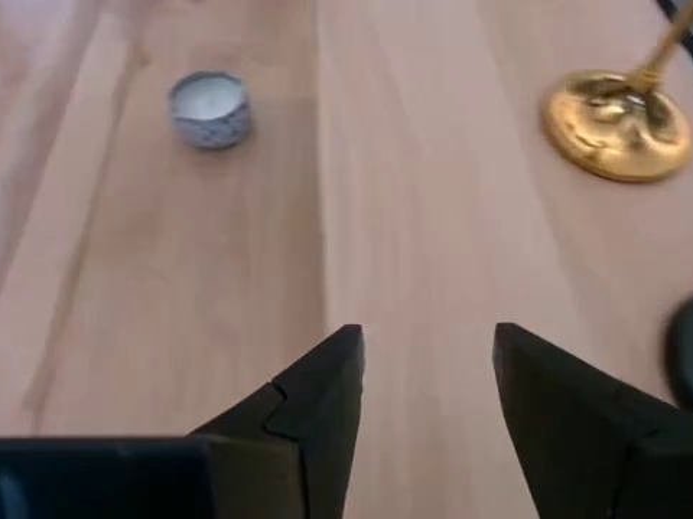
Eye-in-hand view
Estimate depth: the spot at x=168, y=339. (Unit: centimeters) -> Depth: 31 centimeters.
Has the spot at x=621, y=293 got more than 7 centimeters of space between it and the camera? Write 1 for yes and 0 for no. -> 1
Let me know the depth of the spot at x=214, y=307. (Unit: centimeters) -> It's about 32 centimeters away.
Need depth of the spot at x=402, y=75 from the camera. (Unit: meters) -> About 0.22 meters from the camera.
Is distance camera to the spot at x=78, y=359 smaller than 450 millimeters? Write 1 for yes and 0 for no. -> 1
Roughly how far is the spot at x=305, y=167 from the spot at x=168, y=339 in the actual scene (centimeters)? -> Close to 17 centimeters.
